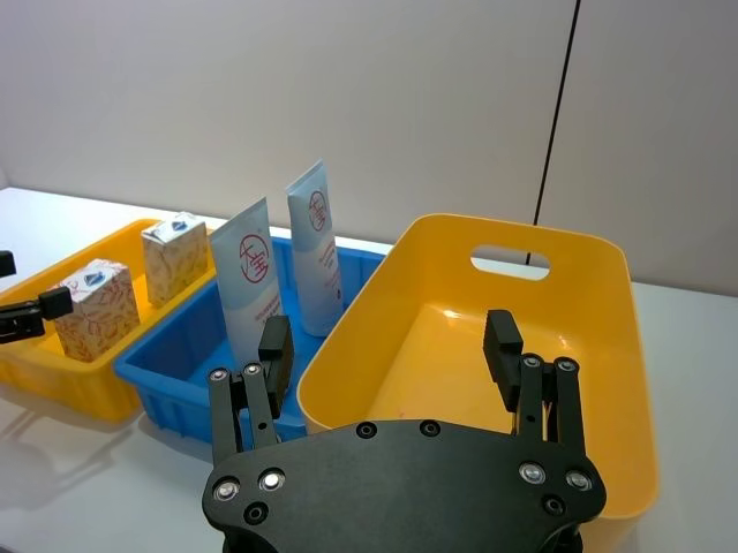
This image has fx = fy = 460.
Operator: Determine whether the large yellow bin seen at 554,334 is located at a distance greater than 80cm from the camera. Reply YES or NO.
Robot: NO.
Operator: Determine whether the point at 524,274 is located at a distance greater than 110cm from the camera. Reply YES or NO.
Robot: NO.
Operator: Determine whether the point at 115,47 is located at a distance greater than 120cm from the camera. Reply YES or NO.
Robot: NO.
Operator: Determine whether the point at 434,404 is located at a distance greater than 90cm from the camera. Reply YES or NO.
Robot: NO.
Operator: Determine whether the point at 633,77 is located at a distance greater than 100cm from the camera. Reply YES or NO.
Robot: NO.
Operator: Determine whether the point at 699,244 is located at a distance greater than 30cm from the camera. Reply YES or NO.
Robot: YES.
